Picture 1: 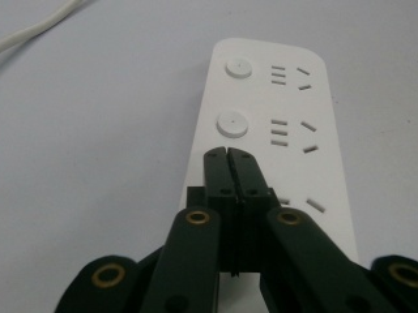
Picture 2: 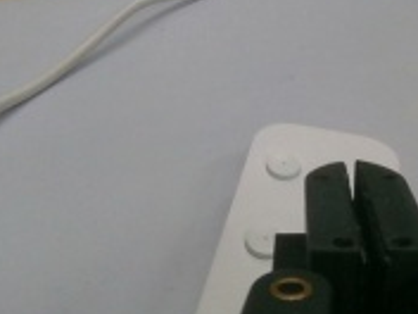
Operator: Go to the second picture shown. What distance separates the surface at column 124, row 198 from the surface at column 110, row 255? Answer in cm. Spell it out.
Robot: three centimetres
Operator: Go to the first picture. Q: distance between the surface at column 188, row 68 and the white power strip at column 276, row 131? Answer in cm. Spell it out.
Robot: ten centimetres
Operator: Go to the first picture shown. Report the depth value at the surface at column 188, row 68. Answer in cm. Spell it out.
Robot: twenty centimetres
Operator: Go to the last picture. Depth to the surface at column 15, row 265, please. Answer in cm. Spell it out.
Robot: twenty-two centimetres
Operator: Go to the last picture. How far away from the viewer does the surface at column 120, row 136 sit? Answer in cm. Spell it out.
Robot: twenty-eight centimetres
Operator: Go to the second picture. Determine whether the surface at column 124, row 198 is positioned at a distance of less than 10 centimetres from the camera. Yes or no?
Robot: no
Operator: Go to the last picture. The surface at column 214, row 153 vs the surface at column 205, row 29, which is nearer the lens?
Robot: the surface at column 214, row 153
